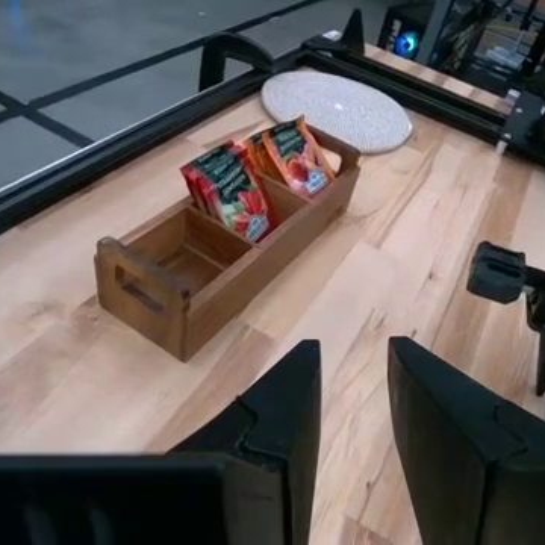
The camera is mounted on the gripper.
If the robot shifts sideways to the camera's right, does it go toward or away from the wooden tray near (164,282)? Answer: away from
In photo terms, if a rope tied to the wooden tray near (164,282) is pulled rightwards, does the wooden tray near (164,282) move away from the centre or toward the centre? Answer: toward the centre
